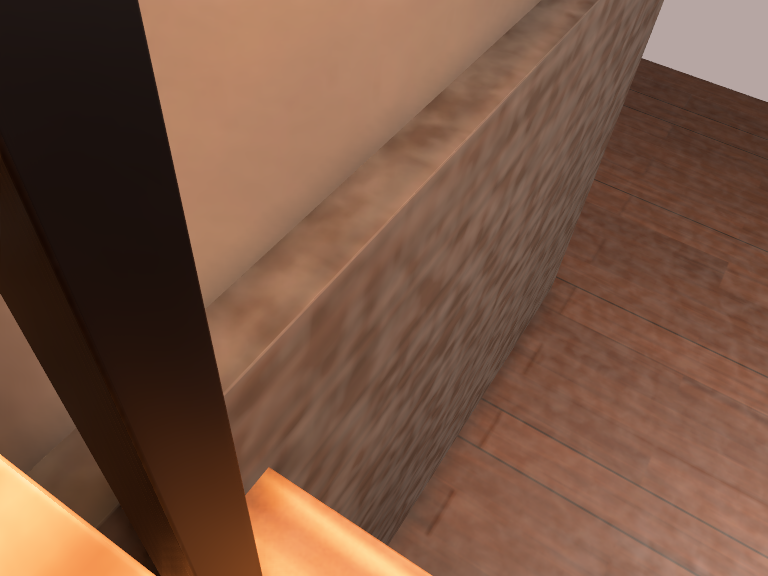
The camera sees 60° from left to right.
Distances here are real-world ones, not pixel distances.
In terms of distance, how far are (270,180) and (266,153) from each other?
26 millimetres

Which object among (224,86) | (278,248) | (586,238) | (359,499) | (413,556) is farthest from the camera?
(586,238)

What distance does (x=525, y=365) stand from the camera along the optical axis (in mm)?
1826

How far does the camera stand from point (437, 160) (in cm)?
62.6

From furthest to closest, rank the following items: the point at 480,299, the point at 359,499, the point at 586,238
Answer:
the point at 586,238
the point at 480,299
the point at 359,499

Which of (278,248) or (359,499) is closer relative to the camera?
(278,248)

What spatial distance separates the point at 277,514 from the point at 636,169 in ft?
7.247

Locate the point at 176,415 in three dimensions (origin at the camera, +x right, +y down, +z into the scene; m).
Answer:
(-0.090, 0.055, 0.291)

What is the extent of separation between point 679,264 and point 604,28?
4.398ft

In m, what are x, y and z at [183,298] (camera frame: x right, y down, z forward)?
(-0.076, 0.004, 0.255)

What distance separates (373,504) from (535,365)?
2.812ft

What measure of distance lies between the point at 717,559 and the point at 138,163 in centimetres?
168.0

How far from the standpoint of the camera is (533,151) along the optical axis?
93.3 centimetres

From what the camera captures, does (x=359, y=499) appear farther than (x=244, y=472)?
Yes

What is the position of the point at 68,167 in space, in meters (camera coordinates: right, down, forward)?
(-0.085, -0.032, 0.180)

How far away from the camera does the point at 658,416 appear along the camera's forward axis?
5.734 feet

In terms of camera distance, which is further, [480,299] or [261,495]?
[480,299]

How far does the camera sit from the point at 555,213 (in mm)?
1387

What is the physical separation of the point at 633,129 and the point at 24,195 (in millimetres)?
2703

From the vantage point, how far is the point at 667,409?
1.764 meters

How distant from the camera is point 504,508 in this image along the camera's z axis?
1556mm

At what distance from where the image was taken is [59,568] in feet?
0.468

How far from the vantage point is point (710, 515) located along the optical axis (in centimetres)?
157.9
